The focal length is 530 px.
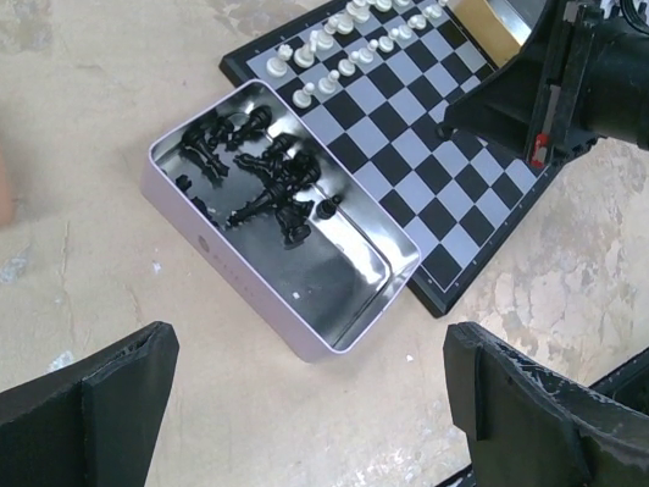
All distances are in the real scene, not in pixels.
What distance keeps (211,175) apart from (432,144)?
21.4 centimetres

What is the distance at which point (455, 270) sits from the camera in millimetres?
458

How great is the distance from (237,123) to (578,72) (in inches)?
9.89

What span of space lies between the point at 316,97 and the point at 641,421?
40.9 cm

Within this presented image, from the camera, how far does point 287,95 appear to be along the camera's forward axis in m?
0.444

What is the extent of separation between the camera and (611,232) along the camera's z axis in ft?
1.948

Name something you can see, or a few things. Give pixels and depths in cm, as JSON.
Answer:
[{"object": "silver tin", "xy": [223, 245], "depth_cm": 34.7}]

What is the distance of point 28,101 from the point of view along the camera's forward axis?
0.371 m

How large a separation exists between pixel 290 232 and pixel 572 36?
0.233 metres

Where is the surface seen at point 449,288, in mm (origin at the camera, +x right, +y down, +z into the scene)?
(108, 39, 449)

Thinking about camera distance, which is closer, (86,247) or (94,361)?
(94,361)

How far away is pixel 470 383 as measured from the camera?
5.15 inches

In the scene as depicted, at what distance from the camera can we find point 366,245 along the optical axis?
44.2 cm

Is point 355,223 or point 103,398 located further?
point 355,223

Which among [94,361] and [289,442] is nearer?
[94,361]

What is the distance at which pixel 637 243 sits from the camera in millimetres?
606

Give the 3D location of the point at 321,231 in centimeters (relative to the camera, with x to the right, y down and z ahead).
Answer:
(-0.2, -1.0, 43.1)

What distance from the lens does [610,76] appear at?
0.270m
